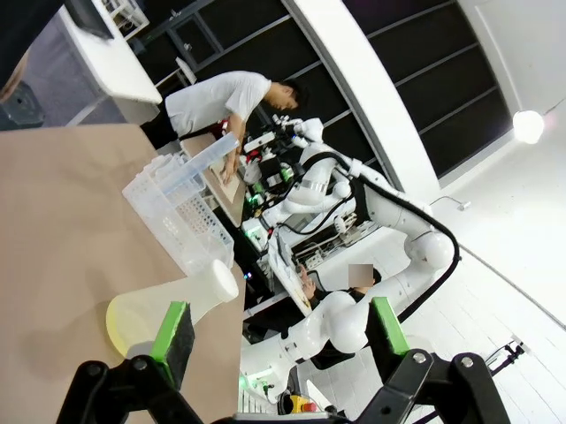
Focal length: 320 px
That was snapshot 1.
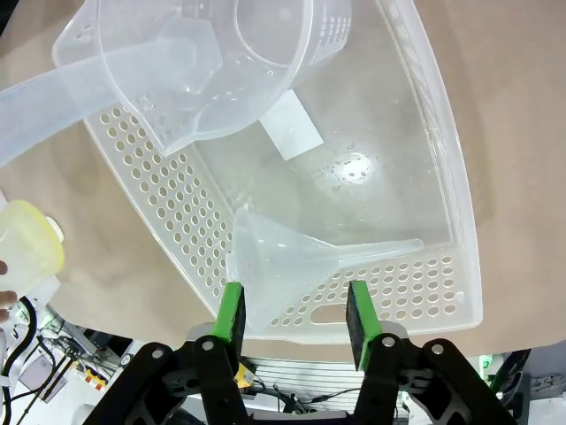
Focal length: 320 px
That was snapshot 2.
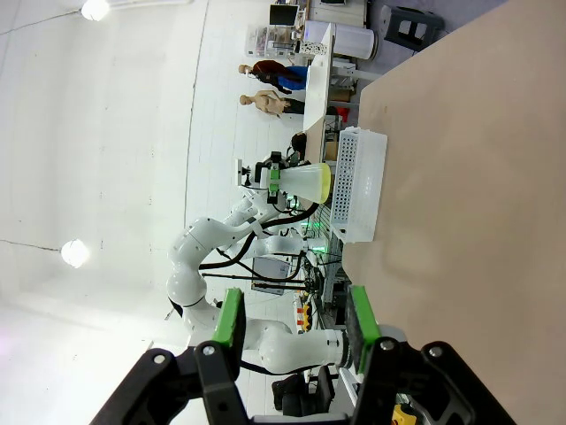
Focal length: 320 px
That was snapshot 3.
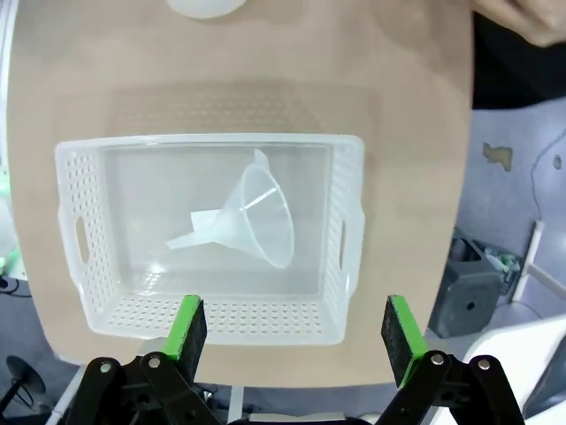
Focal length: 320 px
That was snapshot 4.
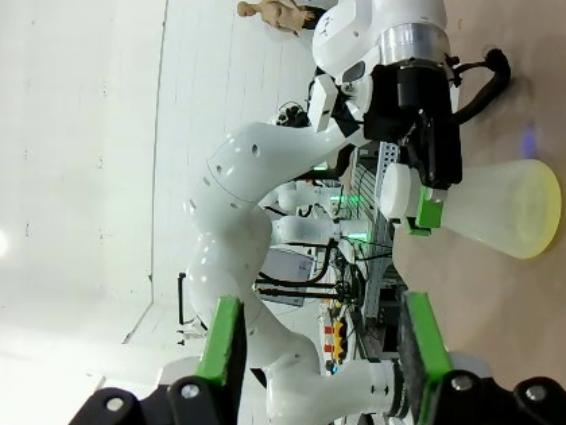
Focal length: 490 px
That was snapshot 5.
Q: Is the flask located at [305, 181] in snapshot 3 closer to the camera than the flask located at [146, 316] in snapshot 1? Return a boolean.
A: false
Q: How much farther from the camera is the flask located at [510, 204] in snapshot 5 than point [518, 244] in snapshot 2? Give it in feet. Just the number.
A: 1.0
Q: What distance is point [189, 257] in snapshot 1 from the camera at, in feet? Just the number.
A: 2.1
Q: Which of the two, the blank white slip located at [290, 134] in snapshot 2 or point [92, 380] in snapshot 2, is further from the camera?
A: point [92, 380] in snapshot 2
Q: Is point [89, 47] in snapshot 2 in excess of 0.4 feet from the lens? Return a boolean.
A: true
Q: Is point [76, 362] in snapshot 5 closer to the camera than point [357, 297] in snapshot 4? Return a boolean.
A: false
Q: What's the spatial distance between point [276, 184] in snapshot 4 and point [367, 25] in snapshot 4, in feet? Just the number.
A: 0.7
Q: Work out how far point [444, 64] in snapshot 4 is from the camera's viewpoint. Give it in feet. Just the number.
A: 1.0
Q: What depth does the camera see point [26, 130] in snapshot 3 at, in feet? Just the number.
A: 11.8
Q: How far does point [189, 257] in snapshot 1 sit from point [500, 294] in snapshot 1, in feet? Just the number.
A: 9.8
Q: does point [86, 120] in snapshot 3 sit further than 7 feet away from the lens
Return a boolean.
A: true
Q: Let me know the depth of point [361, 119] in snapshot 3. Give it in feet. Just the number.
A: 3.1
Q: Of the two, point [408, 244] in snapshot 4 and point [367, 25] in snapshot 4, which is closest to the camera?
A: point [367, 25] in snapshot 4
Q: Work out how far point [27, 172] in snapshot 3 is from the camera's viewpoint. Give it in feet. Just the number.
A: 12.3
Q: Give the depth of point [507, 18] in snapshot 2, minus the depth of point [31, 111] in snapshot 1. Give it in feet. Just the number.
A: -2.9
